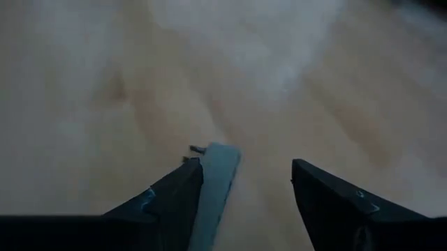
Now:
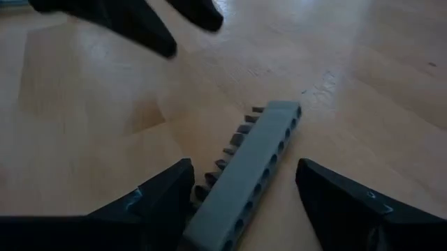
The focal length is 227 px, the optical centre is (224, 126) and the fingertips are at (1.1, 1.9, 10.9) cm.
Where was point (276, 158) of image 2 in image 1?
[239, 158]
